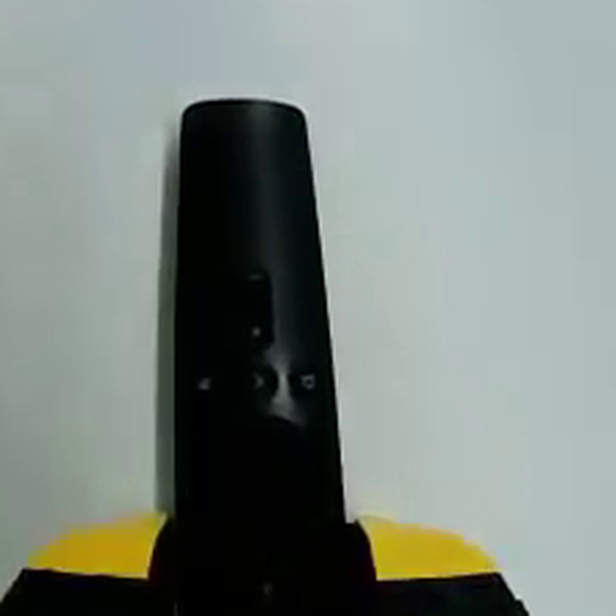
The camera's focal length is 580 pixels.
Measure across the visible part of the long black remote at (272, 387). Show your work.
Actual size ≈ 3.5 cm
Edges: (176, 393), (334, 384)
Size in the image = √((334 − 176)² + (393 − 384)²) = 158 px
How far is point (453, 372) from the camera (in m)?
0.140
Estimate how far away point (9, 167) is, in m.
0.168
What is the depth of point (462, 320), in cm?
14.6
